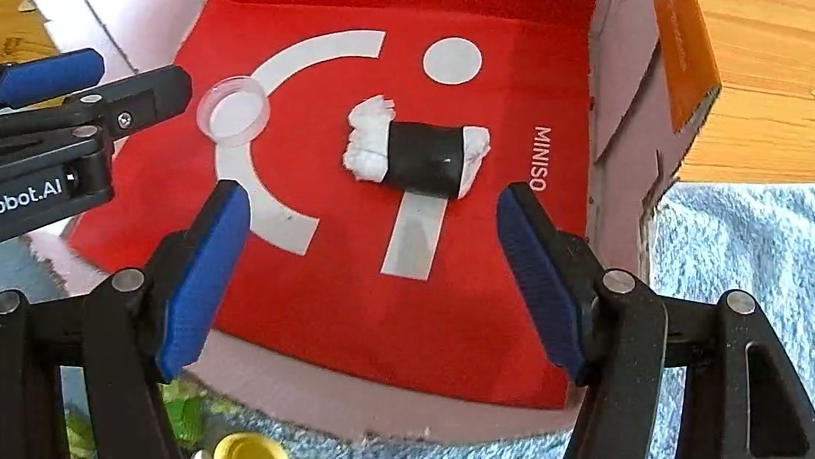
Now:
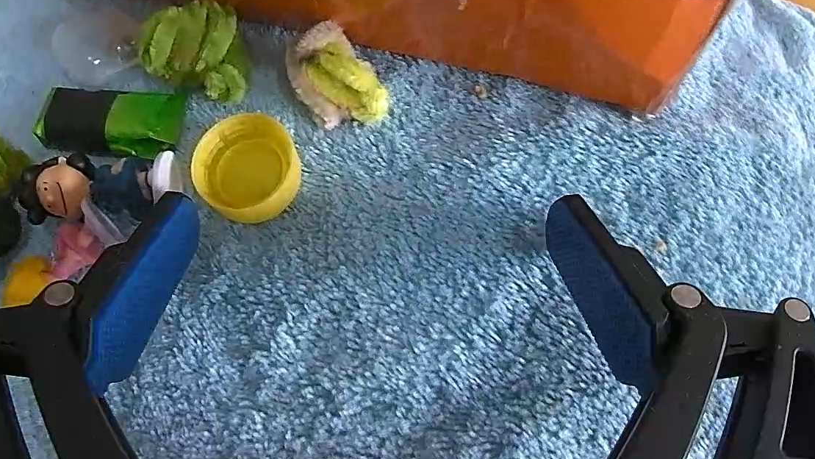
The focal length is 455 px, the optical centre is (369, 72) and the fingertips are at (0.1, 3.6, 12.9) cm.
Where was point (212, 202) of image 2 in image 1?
out of view
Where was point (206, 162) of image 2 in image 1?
[223, 456]
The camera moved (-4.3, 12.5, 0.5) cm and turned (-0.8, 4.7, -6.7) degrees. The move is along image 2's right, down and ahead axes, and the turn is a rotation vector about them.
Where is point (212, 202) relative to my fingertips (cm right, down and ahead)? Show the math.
Same point in image 1: out of view, so can't triangulate
Estimated depth: about 11.3 cm
Right of the camera: about -4.2 cm
Down from the camera: about 3.5 cm
Offset = (right, down, depth) - fingertips = (-4.2, 3.5, 11.3) - (0.1, 3.6, 12.9) = (-4.3, -0.1, -1.6) cm
Between the fingers? maybe
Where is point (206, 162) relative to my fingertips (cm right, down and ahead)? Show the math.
Same point in image 1: (223, 456)
Lens distortion: too large to triangulate
Estimated depth: about 12.3 cm
Right of the camera: about -4.7 cm
Down from the camera: about 2.6 cm
Offset = (right, down, depth) - fingertips = (-4.7, 2.6, 12.3) - (0.1, 3.6, 12.9) = (-4.8, -1.0, -0.6) cm
Between the fingers? maybe
